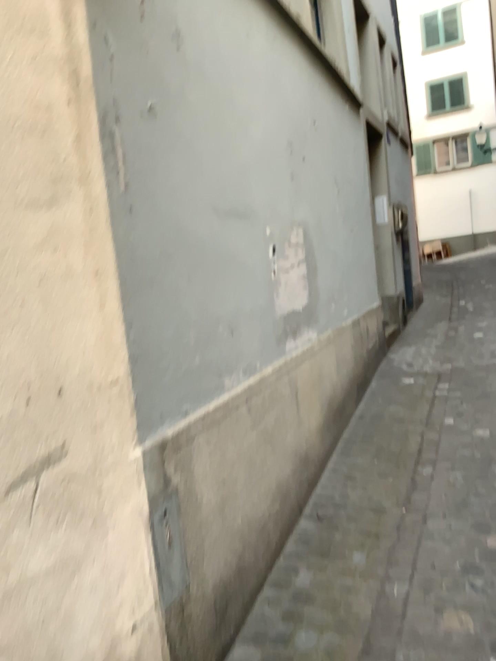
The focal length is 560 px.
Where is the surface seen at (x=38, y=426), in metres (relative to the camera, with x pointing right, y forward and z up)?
(-0.43, 1.14, -0.20)

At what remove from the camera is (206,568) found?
1.77 m

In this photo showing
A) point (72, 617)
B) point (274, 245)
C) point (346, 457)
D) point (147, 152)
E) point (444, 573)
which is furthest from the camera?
point (346, 457)

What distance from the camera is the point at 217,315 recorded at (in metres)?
2.02

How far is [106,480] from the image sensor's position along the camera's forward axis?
133 cm

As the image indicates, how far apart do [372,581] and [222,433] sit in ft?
2.85

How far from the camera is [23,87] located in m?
1.14

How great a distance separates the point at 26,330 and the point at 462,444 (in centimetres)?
287

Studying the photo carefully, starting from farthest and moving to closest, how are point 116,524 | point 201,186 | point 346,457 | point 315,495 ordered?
point 346,457
point 315,495
point 201,186
point 116,524

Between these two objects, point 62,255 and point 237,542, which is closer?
point 62,255

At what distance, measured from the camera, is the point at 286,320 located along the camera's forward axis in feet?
9.09

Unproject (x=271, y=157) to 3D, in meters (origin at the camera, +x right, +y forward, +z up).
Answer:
(0.11, 2.70, 0.83)

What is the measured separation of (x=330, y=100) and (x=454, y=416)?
7.91ft

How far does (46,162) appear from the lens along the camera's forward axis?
1188 millimetres

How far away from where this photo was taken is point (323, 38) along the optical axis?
12.8ft

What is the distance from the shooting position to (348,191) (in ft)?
14.7

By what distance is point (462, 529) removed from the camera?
2.43 m

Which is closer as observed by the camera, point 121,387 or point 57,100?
point 57,100

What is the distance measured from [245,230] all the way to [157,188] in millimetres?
700

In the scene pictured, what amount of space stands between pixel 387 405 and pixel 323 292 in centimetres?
120

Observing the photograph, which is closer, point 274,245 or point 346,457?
point 274,245

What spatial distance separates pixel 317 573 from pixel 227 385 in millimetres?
876

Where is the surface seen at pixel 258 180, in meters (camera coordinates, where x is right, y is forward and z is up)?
(0.04, 2.52, 0.67)
